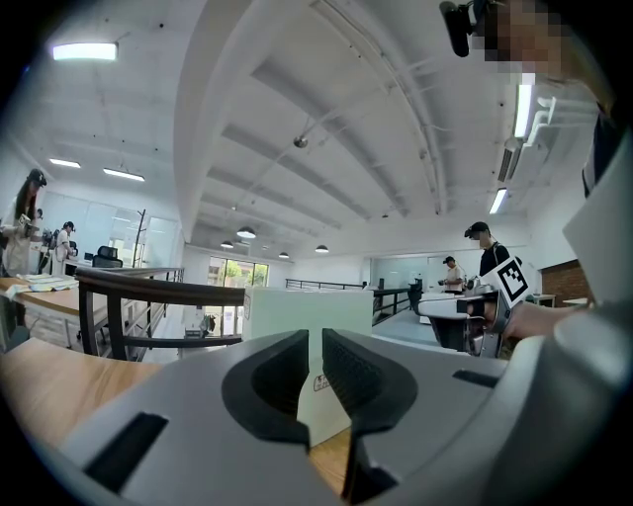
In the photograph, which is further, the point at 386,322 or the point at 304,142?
the point at 304,142

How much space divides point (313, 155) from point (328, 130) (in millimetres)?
1019

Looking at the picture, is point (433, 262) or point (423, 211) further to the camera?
point (433, 262)

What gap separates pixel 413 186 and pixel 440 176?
3.168 feet

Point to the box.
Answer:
(340, 306)

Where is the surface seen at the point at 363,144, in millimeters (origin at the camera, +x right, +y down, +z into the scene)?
(974, -2233, 2552)

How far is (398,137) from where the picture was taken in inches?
85.77

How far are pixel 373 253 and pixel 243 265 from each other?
5.617 meters

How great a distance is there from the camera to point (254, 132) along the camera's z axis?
2464 millimetres

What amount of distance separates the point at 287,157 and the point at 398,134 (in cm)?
245.9

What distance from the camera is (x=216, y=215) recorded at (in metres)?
5.537

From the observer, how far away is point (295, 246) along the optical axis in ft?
24.774

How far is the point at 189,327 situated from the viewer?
5.653 m

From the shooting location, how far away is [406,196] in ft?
13.056

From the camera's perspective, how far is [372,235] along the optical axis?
19.331ft

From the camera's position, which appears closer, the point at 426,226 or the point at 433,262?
the point at 426,226

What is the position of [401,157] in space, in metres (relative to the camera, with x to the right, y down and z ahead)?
(1.858, -2.112, 2.647)

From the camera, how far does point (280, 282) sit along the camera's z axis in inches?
284.30
